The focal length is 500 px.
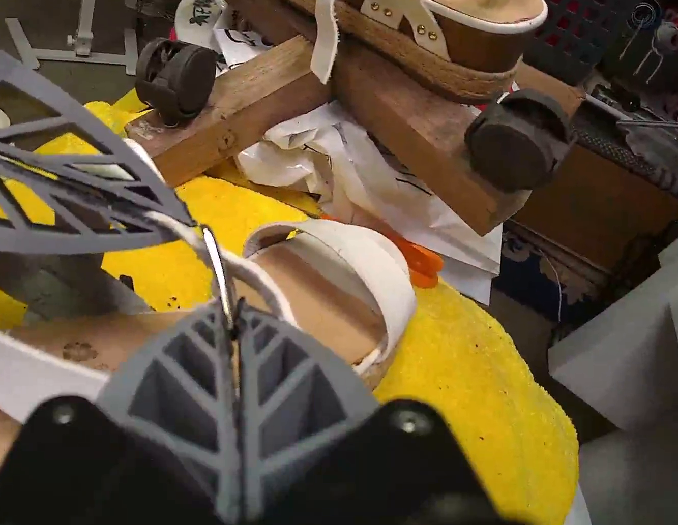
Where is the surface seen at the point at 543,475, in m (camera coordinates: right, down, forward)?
(0.111, 0.115, 0.282)

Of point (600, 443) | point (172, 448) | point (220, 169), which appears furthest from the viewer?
point (600, 443)

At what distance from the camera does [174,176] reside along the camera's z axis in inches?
12.21

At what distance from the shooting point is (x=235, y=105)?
304 millimetres

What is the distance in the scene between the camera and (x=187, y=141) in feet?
0.968

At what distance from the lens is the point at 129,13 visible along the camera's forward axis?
2192 mm

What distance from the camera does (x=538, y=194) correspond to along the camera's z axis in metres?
1.712

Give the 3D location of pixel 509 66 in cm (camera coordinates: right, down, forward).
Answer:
(10.2, -11.1, 28.6)

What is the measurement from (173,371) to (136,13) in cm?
265.2

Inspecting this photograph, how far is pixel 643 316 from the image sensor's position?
39.78 inches

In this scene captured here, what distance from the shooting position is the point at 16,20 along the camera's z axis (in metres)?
1.805

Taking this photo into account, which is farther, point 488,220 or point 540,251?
point 540,251

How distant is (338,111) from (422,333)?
163 mm

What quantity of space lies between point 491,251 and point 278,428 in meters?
0.377

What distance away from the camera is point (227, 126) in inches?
12.15

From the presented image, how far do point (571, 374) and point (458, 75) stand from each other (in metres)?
1.019

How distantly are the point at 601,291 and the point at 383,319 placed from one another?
5.833 ft

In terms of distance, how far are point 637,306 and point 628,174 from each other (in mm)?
707

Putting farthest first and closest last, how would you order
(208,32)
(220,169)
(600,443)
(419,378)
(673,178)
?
(673,178) → (600,443) → (208,32) → (220,169) → (419,378)

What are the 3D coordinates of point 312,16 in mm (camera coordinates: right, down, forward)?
(-14, -176, 336)

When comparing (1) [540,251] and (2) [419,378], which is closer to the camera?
(2) [419,378]

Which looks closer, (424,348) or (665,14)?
(424,348)

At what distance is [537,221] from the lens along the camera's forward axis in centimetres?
177.1
